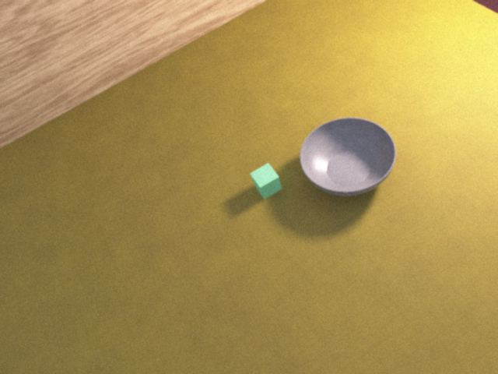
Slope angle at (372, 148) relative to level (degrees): 33
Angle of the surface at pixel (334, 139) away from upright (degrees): 51
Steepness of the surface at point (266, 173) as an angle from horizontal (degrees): 0
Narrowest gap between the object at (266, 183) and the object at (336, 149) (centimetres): 4.6
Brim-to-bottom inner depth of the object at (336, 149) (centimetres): 4.8
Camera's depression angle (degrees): 53
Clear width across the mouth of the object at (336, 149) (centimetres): 16.5
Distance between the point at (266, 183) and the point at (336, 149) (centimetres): 16.0
